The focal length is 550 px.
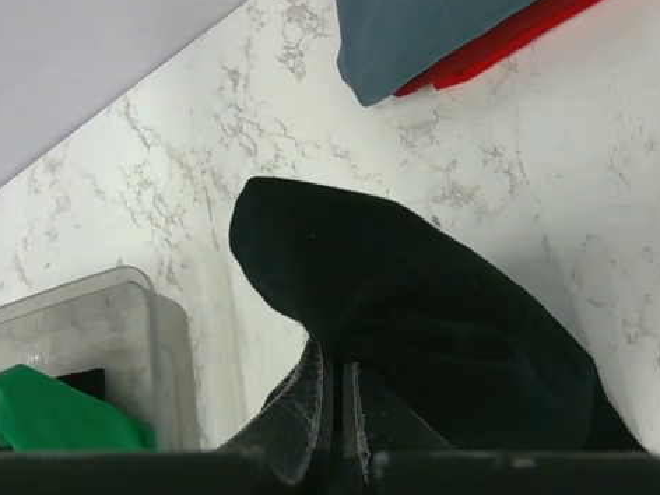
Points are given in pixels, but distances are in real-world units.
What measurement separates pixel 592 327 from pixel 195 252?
0.410 metres

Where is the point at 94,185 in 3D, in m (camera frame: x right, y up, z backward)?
(-0.309, 0.081, -0.732)

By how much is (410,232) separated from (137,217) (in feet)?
1.857

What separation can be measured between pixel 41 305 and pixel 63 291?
37mm

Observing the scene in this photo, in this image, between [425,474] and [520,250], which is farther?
[520,250]

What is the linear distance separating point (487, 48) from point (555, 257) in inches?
7.05

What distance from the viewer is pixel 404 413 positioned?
0.091m

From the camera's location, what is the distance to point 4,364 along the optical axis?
72.1 cm

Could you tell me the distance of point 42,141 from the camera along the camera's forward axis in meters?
0.791

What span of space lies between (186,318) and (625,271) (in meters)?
0.430

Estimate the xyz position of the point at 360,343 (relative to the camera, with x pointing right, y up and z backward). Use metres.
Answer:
(0.008, -0.024, -0.136)

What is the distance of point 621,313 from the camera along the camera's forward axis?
0.375 meters

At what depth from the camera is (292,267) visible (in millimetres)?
149

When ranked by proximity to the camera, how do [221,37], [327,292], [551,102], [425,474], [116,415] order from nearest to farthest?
[425,474] → [327,292] → [551,102] → [116,415] → [221,37]

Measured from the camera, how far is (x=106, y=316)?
66.9 cm

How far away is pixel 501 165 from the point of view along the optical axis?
1.456 feet

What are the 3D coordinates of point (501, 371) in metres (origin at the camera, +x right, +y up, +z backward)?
(0.055, -0.039, -0.171)

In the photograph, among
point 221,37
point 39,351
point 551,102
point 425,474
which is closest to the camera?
point 425,474

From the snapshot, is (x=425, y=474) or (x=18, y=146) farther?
(x=18, y=146)

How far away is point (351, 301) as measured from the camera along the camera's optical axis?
0.476 ft

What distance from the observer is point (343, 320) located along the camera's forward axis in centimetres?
13.9

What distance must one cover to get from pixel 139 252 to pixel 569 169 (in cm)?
48.4

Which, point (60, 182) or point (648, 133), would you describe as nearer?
point (648, 133)
